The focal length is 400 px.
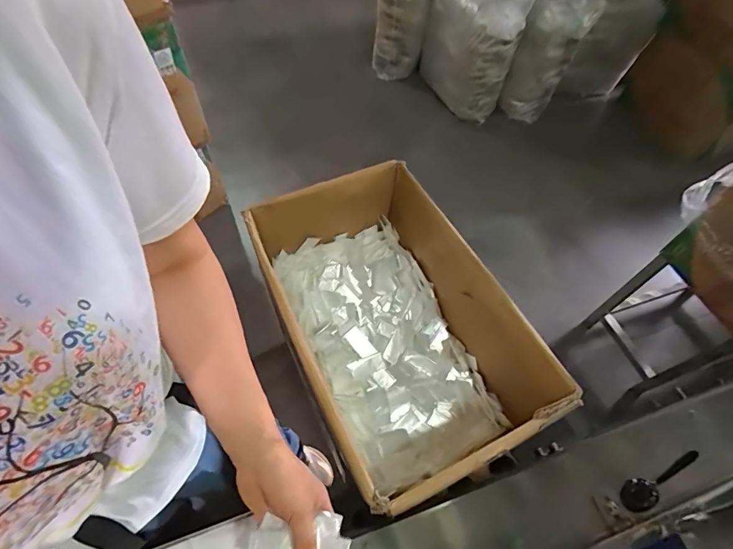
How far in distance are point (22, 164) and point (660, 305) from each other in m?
1.845

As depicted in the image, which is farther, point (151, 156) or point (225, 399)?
point (225, 399)

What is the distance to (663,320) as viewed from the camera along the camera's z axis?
60.21 inches

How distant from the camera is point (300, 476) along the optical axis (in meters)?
0.377

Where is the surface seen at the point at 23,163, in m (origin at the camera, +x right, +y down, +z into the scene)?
(-0.152, -0.049, 0.178)

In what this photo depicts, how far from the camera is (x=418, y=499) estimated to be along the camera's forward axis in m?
0.452

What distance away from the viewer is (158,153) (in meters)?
0.270

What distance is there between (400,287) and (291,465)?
46.5 centimetres

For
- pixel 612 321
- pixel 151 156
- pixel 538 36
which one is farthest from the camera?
pixel 538 36

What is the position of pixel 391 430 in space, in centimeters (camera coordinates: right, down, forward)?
(4.2, 25.8, 66.4)

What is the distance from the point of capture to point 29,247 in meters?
0.180

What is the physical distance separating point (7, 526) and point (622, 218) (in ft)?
7.309

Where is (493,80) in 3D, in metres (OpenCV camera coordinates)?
(0.653, -0.998, 2.058)

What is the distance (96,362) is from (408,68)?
8.947ft

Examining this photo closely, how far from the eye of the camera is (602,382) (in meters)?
1.443

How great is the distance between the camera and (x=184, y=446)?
412 mm

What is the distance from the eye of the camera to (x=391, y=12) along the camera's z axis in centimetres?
213.4

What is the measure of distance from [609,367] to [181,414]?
1.501 m

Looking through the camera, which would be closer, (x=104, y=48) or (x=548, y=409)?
(x=104, y=48)

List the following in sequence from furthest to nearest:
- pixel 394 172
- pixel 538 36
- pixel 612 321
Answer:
pixel 538 36, pixel 612 321, pixel 394 172

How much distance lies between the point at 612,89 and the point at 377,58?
135.6 centimetres

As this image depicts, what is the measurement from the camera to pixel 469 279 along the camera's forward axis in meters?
0.661

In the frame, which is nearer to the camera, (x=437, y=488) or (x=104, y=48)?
(x=104, y=48)
